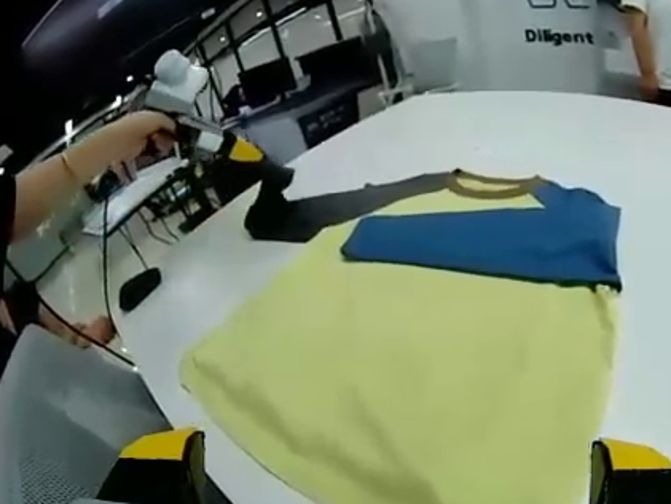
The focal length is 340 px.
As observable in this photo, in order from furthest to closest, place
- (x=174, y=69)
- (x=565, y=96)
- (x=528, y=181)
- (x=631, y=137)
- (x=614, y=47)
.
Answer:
(x=614, y=47)
(x=565, y=96)
(x=631, y=137)
(x=528, y=181)
(x=174, y=69)

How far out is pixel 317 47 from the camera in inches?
139.30

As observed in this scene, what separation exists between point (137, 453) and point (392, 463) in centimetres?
14.9

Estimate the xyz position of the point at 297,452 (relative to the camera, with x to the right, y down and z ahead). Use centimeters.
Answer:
(-3.1, 13.7, 20.4)

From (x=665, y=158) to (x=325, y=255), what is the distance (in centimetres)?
57.2

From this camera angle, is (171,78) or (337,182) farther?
(337,182)

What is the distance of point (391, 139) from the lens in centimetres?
71.8

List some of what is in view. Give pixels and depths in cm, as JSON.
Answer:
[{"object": "yellow-green shirt", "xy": [421, 366], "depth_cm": 22.6}]

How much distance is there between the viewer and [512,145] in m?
0.508

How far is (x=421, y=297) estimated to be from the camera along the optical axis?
28.4 centimetres

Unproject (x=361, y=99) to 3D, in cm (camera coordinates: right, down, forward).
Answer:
(15.8, -117.3, 240.1)

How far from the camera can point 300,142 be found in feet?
7.389

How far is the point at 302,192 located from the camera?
0.611m

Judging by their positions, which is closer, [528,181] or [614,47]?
[528,181]

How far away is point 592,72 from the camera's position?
5.466 ft

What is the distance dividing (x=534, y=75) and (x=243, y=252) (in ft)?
8.501

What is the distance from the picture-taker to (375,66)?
8.021 feet

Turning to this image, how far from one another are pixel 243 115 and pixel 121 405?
9.048 feet
